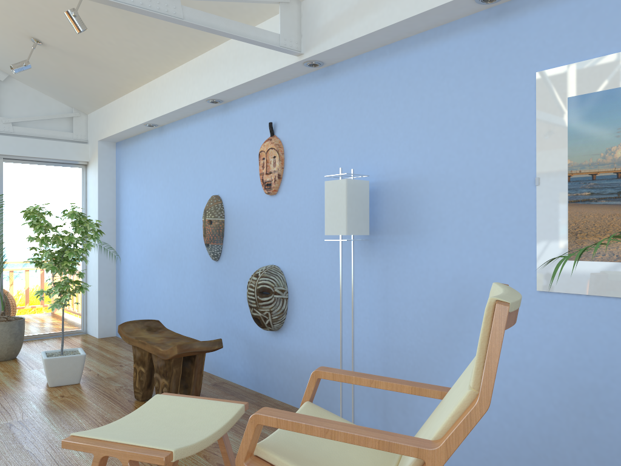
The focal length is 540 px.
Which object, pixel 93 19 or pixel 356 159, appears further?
pixel 93 19

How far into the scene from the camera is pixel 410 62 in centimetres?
285

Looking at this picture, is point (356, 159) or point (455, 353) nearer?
point (455, 353)

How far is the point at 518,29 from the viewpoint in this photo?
7.80 feet

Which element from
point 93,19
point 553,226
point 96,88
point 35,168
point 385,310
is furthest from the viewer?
point 35,168

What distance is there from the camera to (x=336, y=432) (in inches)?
61.7

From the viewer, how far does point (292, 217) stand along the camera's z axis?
143 inches

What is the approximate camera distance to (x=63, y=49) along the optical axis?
4.78 m

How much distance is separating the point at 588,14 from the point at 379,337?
1.85 meters

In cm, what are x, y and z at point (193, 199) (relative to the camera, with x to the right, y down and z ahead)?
(-103, -29, 470)

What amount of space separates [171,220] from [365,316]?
2.59m

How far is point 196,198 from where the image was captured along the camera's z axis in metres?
4.66

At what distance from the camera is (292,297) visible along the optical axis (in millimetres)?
3620

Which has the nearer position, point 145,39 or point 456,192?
point 456,192

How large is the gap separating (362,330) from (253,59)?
1935 millimetres

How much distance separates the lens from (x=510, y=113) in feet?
7.90

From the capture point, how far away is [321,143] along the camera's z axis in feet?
11.1

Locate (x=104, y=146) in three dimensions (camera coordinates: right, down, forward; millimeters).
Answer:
(-2312, -970, 6039)

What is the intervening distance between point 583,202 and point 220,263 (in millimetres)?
2871

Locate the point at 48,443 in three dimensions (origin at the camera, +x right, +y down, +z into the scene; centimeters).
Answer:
(-145, 117, 297)

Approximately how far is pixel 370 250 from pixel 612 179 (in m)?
1.33

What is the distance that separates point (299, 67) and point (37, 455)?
2648mm

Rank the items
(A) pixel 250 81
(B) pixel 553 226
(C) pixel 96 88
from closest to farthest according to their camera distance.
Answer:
(B) pixel 553 226, (A) pixel 250 81, (C) pixel 96 88
